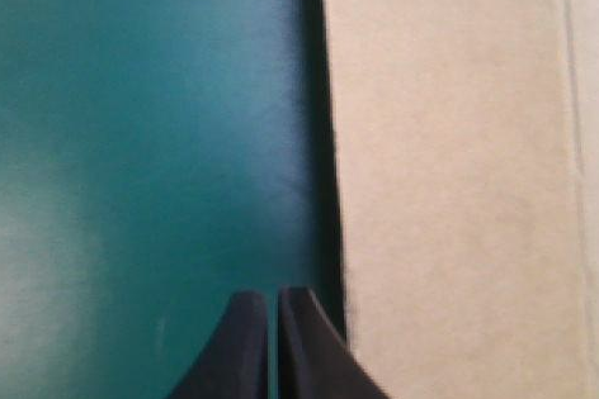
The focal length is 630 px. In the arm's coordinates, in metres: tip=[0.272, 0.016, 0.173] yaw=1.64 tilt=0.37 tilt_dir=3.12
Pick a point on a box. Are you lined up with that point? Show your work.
Box: pixel (449, 152)
Where the gripper would land: (261, 261)
Error right in the picture ≈ 0.068 m
Error up in the picture ≈ 0.036 m
Picture right, in the arm's axes = (cos(yaw), sin(yaw)) = (cos(1.64), sin(1.64)) = (-0.069, 0.998)
Picture up, in the arm's axes = (-sin(yaw), cos(yaw)) = (-0.998, -0.069)
Move = error right × picture right + error up × picture up = 0.068 × (-0.069, 0.998) + 0.036 × (-0.998, -0.069) = (-0.041, 0.065) m
Target = tip + move = (0.272, 0.016) + (-0.041, 0.065) = (0.231, 0.081) m
Length of the move = √((-0.041)² + 0.065²) = 0.077 m
Lined up (within 0.02 m)? 0.077 ≥ 0.02, so no
